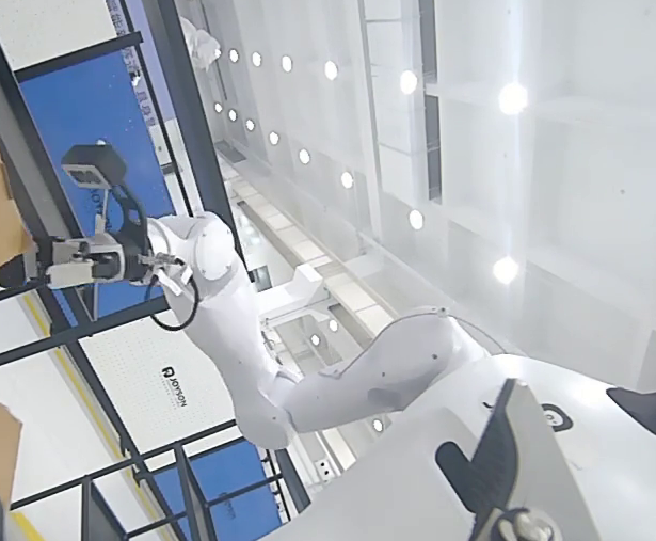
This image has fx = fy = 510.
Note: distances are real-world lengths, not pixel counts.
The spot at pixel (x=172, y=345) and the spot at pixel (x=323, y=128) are 4.4 m apart.
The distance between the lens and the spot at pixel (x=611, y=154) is 4.2 m.
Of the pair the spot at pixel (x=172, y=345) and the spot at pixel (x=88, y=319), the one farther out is the spot at pixel (x=172, y=345).
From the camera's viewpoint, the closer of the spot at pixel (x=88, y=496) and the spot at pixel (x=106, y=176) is the spot at pixel (x=106, y=176).
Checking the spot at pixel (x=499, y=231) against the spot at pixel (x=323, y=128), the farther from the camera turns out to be the spot at pixel (x=323, y=128).
